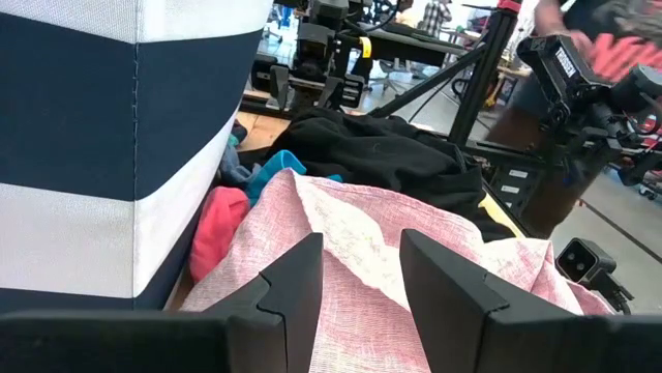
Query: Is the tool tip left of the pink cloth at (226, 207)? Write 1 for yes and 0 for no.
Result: 0
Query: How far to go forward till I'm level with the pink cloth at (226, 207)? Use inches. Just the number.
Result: 7.4
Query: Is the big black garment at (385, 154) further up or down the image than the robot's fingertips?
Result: up
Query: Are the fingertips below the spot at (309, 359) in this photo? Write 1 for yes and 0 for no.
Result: 0
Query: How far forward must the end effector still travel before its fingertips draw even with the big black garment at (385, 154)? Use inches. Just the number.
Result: 11.6
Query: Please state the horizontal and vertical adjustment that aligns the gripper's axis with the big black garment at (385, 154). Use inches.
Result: right by 2.0, down by 1.7
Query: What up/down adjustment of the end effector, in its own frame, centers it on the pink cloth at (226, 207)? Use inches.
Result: down by 2.6
